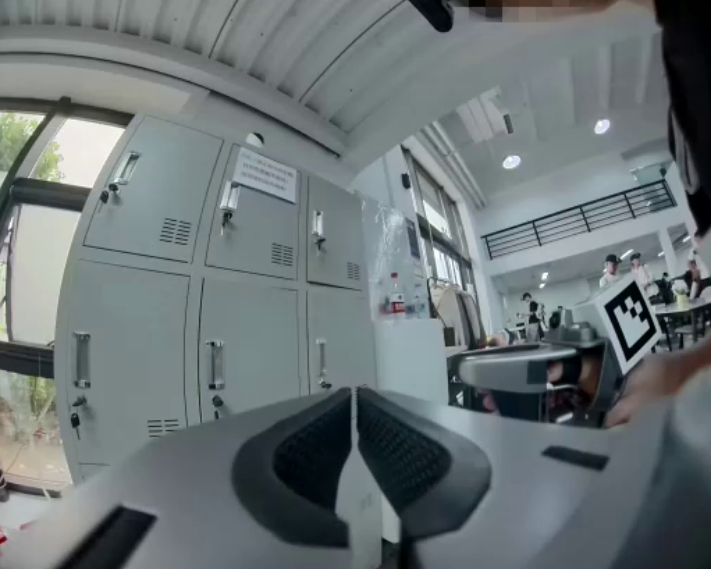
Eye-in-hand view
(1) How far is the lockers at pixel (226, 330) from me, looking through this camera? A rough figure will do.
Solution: 17 inches
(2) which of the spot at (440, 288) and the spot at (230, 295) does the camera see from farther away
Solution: the spot at (440, 288)
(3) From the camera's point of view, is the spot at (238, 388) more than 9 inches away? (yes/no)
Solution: yes
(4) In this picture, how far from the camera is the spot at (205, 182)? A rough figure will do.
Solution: 18 inches
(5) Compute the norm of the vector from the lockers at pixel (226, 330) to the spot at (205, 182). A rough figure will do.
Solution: 16 inches
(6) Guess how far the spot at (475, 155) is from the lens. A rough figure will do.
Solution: 180 inches
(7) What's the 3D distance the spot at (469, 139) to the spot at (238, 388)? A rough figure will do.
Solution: 241 inches
